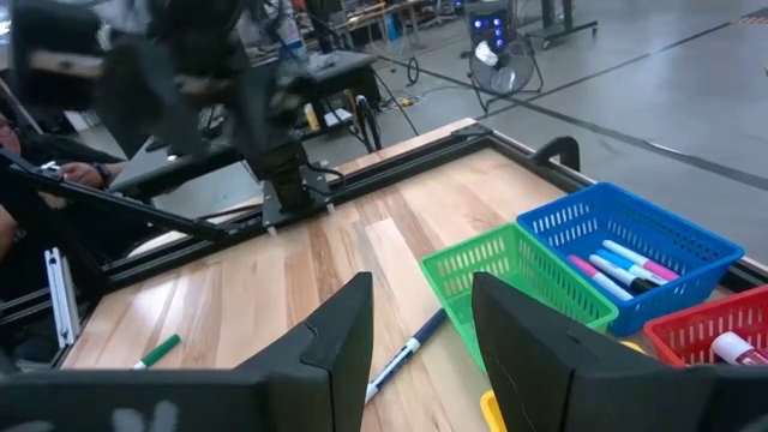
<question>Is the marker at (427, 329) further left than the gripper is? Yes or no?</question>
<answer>no</answer>
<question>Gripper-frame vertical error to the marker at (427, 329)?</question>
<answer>18.3 cm down</answer>
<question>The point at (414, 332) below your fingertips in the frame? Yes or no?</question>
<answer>yes</answer>
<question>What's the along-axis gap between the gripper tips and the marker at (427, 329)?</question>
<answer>22.5 cm</answer>
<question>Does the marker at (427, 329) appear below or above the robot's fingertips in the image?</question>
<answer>below</answer>
